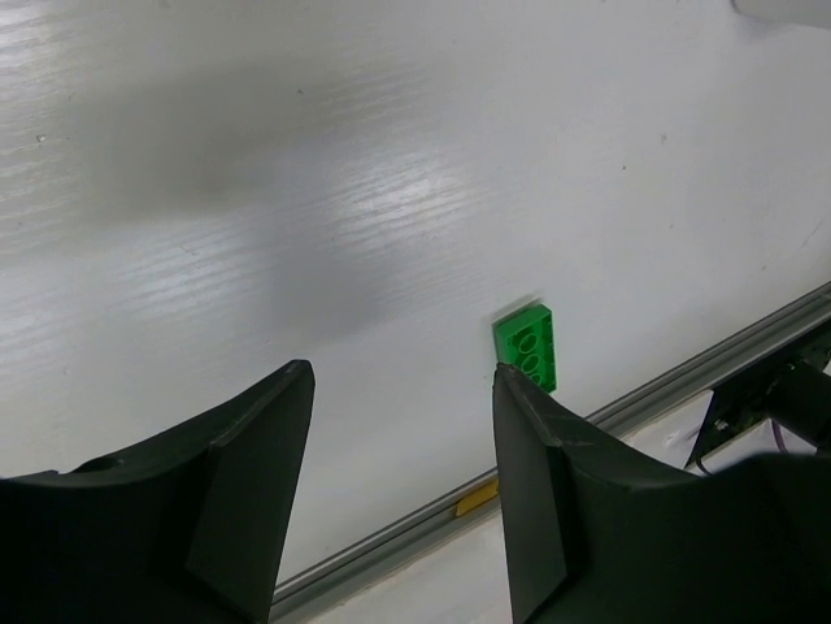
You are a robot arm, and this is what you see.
The fingertips would draw even with the dark green plastic brick after a forward move of 0.09 m.
Distance from the fingertips to the metal rail: 0.23 m.
The dark green plastic brick lies to the gripper's right.
